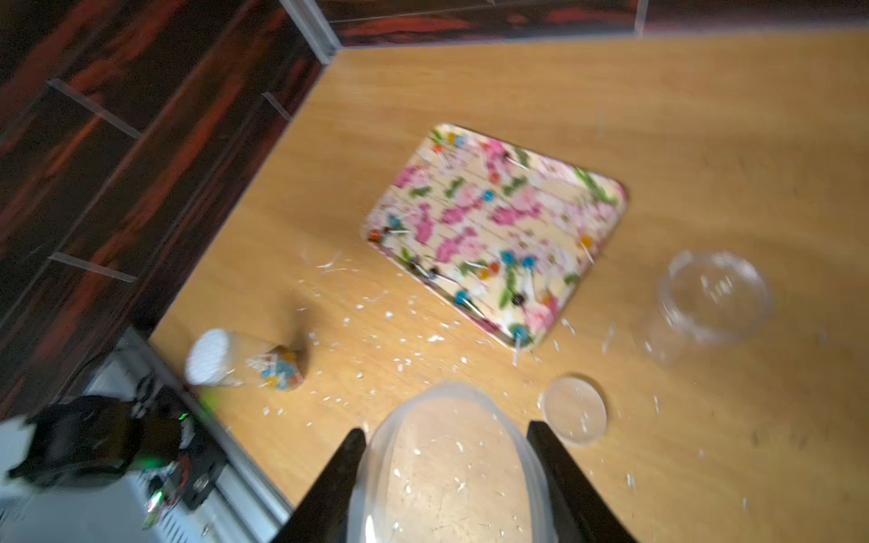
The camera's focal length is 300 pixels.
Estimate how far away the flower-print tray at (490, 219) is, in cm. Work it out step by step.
Real span ≈ 21.4 cm
Opposite edges: (441, 297), (544, 156)
Span in pixels = √((544 − 441)² + (297 − 156)²) = 175 px
Depth = focal length × real span ÷ span in pixels = 300 × 21.4 ÷ 175 = 36.7 cm
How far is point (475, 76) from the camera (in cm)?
51.6
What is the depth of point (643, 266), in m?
0.312
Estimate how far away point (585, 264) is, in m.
0.330
